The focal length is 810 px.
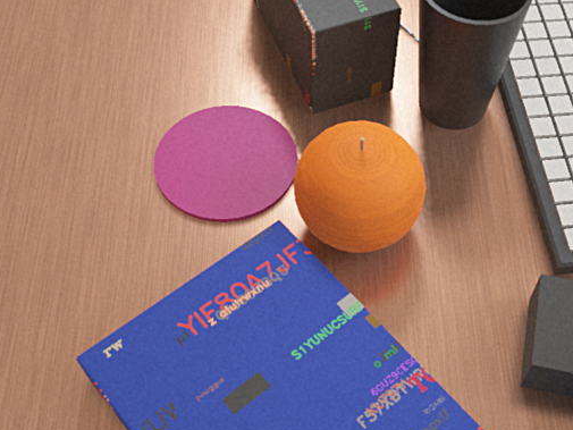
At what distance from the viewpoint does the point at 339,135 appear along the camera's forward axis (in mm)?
494

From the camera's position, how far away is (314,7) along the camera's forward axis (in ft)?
1.790

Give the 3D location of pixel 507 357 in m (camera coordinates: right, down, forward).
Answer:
(0.136, 0.088, 0.488)

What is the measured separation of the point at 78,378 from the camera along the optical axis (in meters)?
0.494

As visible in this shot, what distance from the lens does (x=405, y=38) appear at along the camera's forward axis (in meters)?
0.642

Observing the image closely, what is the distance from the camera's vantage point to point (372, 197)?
47.6 cm

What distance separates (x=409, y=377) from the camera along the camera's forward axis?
1.487 ft

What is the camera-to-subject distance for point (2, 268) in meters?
0.538

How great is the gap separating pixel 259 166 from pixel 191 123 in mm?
63

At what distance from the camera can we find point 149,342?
47.3 cm

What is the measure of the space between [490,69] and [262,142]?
16.7 cm

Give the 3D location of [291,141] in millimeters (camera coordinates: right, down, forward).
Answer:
(3, -53, 583)

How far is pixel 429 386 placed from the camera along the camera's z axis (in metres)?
0.450

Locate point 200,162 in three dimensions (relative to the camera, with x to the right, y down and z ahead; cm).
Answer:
(-5.9, -3.6, 57.5)
